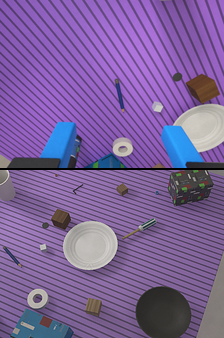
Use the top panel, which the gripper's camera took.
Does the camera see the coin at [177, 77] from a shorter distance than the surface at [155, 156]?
yep
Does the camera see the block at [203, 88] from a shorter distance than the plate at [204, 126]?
yep
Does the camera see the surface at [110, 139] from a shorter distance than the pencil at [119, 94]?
nope
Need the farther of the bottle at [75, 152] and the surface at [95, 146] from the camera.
The surface at [95, 146] is more distant.
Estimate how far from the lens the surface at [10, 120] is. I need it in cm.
The surface at [10, 120] sits about 41.9 centimetres away.
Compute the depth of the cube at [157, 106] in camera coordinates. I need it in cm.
38.4 centimetres or so.
